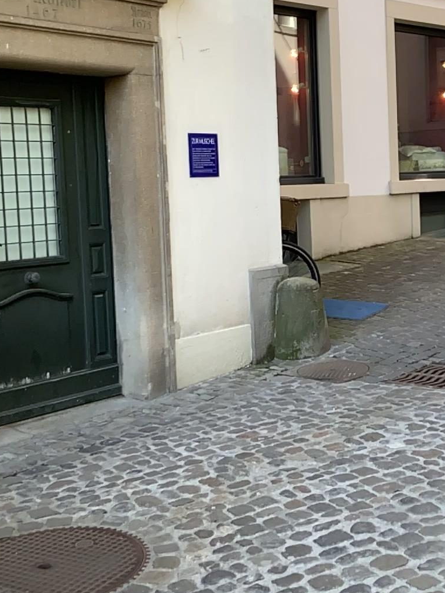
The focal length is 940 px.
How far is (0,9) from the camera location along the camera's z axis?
184 inches

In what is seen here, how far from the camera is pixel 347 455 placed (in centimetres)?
420

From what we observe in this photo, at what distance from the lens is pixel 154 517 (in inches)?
146

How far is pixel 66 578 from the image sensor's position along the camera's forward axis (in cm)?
318

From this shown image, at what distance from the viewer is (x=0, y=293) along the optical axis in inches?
196

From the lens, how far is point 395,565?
3076mm

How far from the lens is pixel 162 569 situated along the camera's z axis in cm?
321

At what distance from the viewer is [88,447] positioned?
4691 millimetres
